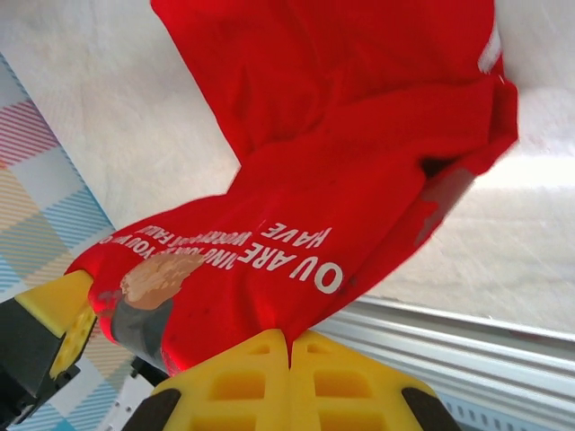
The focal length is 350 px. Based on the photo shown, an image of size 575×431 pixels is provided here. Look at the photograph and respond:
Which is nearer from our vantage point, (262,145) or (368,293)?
(262,145)

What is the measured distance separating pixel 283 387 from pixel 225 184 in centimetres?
33.0

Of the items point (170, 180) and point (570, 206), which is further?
point (170, 180)

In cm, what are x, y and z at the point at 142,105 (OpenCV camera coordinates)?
(-15.7, -12.4, 39.1)

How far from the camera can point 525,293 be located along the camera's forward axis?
24.5 centimetres

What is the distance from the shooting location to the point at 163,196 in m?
0.479

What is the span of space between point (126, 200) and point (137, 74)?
0.254 metres

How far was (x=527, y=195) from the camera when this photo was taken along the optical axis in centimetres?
20.9

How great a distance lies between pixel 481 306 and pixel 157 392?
0.912ft

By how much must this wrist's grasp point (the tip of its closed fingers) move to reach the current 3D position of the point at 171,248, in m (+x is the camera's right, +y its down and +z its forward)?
(-0.057, -0.020, 0.081)

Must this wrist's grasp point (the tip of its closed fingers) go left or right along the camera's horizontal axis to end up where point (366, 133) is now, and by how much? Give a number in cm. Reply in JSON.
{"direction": "right", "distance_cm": 4.9}

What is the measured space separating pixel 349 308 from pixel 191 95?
10.50 inches

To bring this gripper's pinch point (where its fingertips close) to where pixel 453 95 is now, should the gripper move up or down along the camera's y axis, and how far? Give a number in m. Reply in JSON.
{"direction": "up", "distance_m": 0.099}

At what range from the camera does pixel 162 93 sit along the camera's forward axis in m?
0.359

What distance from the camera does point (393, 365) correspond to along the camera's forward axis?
0.382 meters

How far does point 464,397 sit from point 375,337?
0.099 meters

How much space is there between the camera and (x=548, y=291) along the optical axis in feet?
0.769

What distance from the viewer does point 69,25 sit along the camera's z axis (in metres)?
0.389

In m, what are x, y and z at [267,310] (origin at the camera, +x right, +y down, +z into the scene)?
(-0.005, 0.026, 0.099)

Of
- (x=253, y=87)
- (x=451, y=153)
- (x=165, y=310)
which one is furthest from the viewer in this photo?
(x=253, y=87)

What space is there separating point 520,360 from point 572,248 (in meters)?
0.115

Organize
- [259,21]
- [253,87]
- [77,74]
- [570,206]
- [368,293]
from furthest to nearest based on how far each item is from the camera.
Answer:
[77,74], [368,293], [253,87], [259,21], [570,206]

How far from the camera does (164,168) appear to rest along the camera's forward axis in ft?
1.430

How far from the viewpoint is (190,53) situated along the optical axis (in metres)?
0.292

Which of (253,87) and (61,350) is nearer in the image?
(61,350)

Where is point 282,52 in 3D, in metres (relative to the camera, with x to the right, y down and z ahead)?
(-0.001, -0.114, 0.244)

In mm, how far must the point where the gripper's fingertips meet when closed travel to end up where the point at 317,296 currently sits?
16
